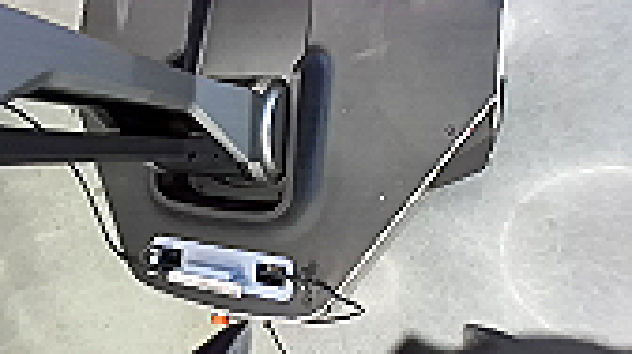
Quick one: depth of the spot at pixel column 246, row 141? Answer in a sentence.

Along the camera's viewing axis, the spot at pixel column 246, row 141 is 0.347 m out.

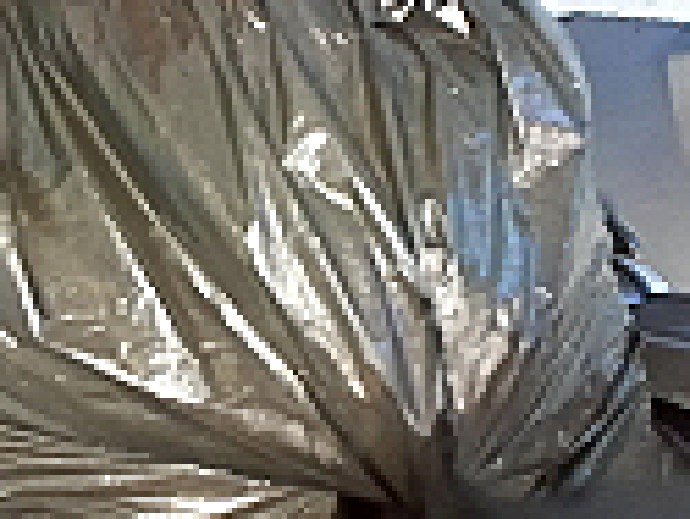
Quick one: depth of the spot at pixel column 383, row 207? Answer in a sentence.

Along the camera's viewing axis, the spot at pixel column 383, row 207 is 0.130 m out.

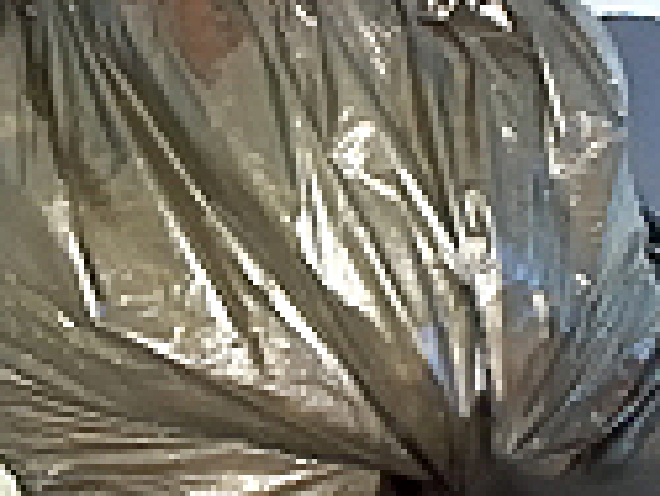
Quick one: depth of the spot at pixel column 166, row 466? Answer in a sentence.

Along the camera's viewing axis, the spot at pixel column 166, row 466 is 0.151 m out.

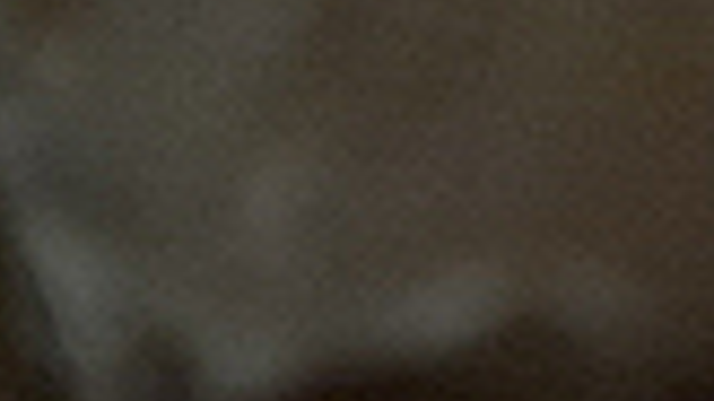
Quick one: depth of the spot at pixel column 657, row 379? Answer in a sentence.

Along the camera's viewing axis, the spot at pixel column 657, row 379 is 0.117 m out.

